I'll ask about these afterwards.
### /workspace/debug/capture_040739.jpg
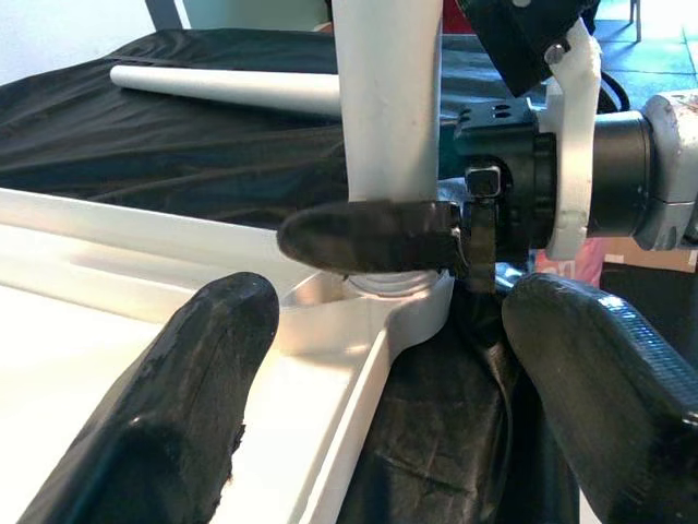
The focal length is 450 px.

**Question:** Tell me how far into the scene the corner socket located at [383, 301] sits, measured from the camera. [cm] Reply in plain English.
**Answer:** 19 cm.

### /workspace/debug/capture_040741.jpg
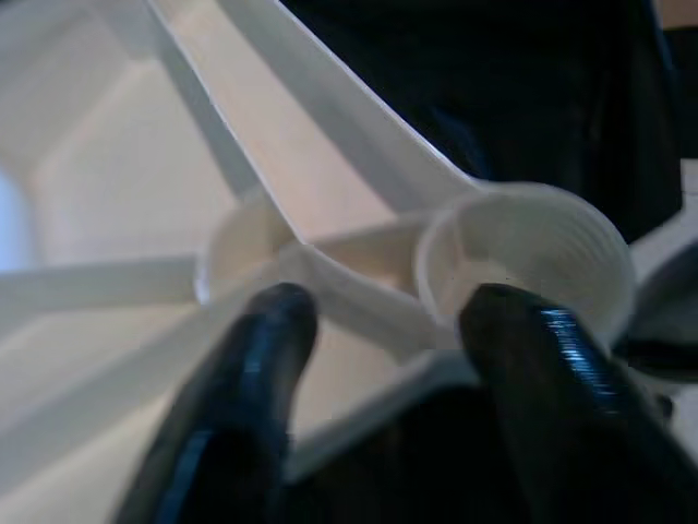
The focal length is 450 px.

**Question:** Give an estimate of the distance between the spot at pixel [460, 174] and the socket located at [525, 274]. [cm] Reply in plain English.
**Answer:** 3 cm

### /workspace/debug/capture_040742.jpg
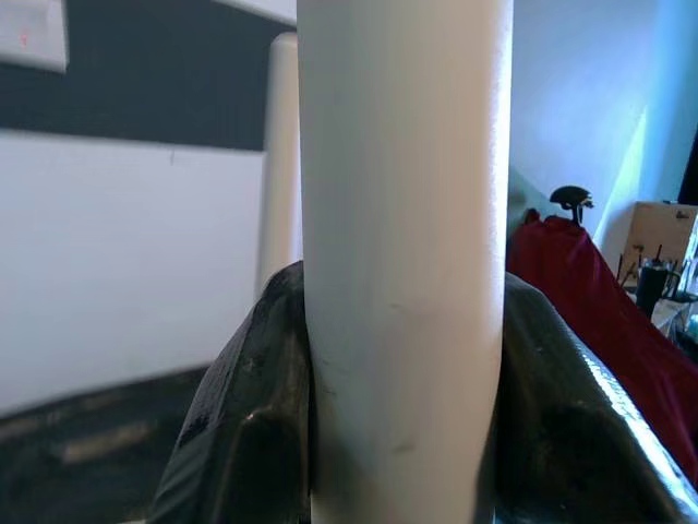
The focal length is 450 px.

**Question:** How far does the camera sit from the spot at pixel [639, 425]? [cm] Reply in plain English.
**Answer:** Looks like 6 cm.

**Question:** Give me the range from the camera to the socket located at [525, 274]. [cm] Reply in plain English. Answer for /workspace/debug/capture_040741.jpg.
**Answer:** I'd say 12 cm.

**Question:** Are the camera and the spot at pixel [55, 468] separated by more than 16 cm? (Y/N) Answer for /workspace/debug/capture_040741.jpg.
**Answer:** N

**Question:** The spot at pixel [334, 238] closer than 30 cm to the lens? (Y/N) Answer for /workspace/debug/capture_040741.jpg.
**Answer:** Y

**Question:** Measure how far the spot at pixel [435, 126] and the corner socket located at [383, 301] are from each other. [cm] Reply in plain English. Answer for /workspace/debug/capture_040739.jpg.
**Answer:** Somewhere around 8 cm.

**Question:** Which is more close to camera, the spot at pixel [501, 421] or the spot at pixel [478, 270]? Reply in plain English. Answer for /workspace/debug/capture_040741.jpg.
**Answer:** The spot at pixel [501, 421] sits closer.

